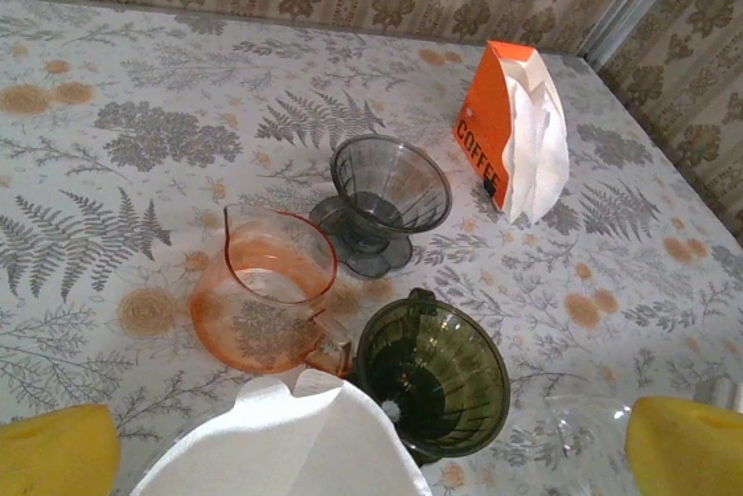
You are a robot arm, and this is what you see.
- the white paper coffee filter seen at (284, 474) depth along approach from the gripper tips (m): 0.065
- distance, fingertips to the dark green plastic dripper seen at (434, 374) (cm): 30.0
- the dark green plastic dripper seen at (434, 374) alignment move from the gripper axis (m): right by 0.051; down by 0.187
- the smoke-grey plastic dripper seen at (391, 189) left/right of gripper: right
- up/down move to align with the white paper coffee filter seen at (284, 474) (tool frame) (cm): down by 9.3
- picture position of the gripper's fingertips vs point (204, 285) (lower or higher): lower
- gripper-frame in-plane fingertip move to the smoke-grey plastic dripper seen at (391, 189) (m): right by 0.024; down by 0.094
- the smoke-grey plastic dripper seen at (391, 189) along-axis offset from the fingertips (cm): 37.0
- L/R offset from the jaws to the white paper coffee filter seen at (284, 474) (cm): left by 3.1
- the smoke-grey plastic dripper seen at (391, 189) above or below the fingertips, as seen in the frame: above
